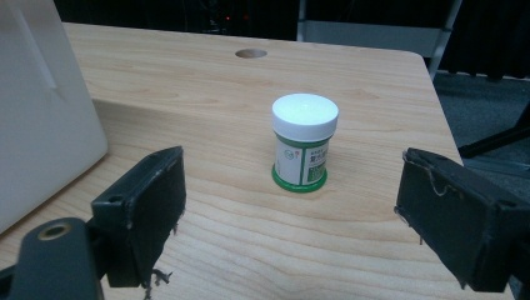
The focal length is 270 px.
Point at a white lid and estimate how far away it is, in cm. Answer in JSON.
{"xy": [304, 111], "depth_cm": 16.2}
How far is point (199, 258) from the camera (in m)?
0.144
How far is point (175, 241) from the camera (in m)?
0.152
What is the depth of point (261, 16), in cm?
168.7
